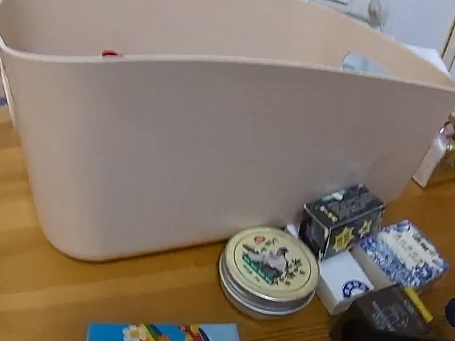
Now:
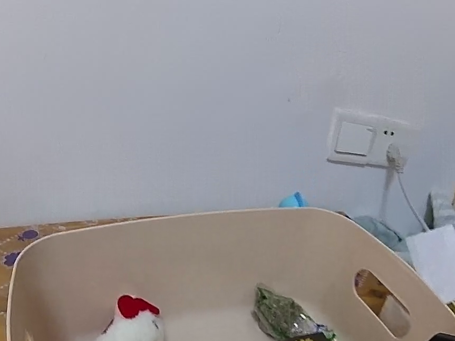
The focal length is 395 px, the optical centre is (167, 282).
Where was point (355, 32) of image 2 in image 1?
out of view
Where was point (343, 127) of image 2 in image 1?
out of view
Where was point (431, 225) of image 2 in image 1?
hidden
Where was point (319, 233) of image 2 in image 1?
[304, 22]
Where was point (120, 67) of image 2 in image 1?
out of view
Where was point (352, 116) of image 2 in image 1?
out of view
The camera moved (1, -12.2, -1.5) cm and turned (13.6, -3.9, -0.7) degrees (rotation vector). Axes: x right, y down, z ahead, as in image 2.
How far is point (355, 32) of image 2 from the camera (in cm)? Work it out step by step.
Match in image 1: out of view, so can't triangulate
Depth ≈ 43.8 cm
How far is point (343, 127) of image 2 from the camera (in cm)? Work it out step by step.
Match in image 1: out of view, so can't triangulate
Depth ≈ 52.7 cm
